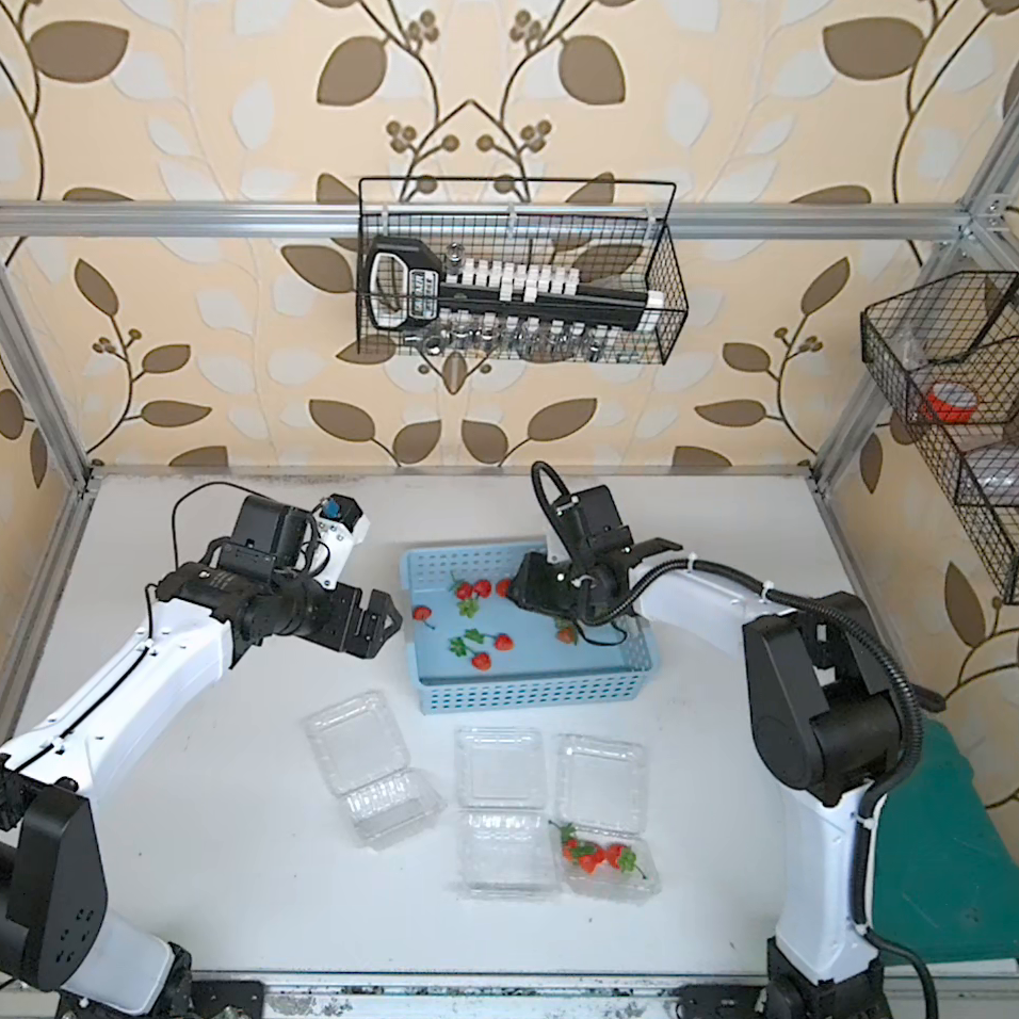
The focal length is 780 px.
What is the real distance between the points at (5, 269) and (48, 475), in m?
0.316
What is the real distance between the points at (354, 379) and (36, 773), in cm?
79.8
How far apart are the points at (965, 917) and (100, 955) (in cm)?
80.0
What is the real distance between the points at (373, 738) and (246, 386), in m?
0.546
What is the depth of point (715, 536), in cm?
120.9
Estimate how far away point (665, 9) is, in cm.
78.4
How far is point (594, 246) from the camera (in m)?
0.959
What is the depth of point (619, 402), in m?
1.178
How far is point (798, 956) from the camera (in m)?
0.651
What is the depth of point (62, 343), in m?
1.107
